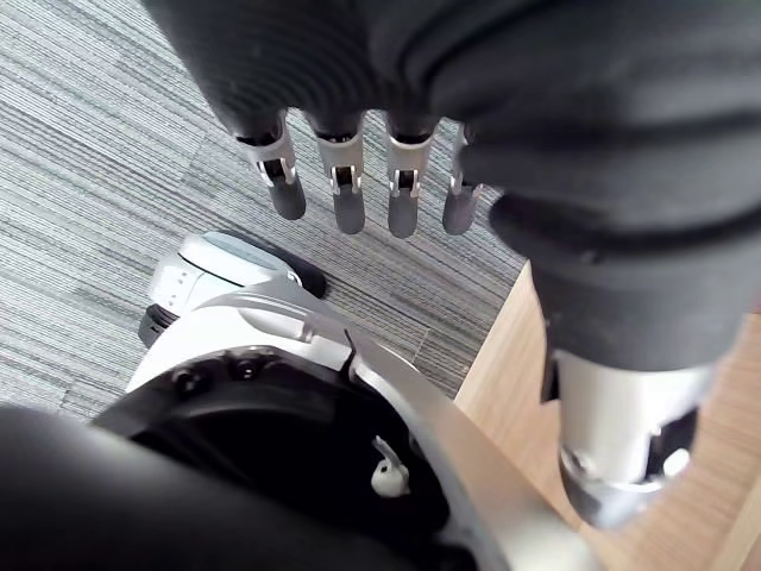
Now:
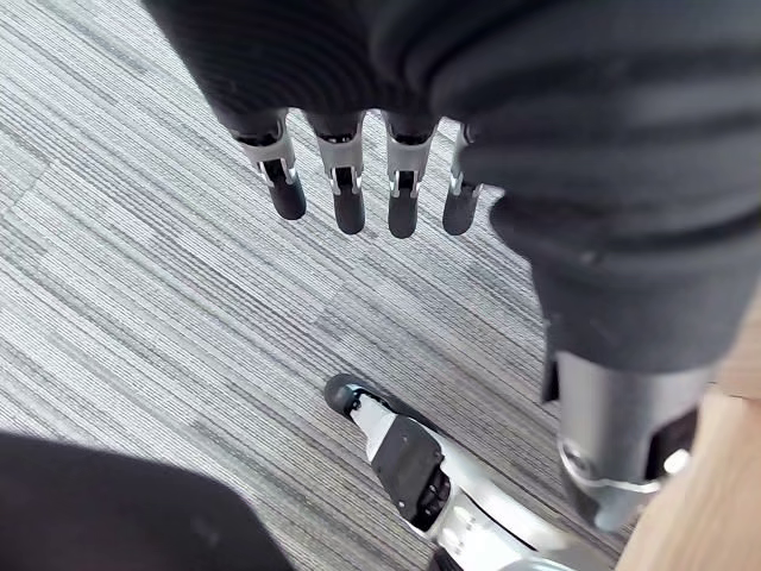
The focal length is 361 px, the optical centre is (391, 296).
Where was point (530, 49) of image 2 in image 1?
on the gripper
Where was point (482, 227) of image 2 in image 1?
hidden
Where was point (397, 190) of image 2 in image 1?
on the gripper
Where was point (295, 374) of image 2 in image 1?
[172, 233]
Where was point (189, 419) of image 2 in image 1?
[69, 286]
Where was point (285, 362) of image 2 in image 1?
[159, 222]
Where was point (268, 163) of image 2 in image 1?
on the gripper
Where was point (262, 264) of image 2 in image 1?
[106, 118]
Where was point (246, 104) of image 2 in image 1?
on the gripper
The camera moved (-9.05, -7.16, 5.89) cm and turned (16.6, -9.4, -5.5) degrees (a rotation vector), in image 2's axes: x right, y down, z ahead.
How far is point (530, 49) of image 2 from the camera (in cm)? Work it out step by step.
Match in image 1: it moves with the camera, so can't triangulate
Estimated depth ≈ 4.1 cm
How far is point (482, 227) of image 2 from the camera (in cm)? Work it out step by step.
Match in image 1: hidden, so can't triangulate
Estimated depth ≈ 61.9 cm
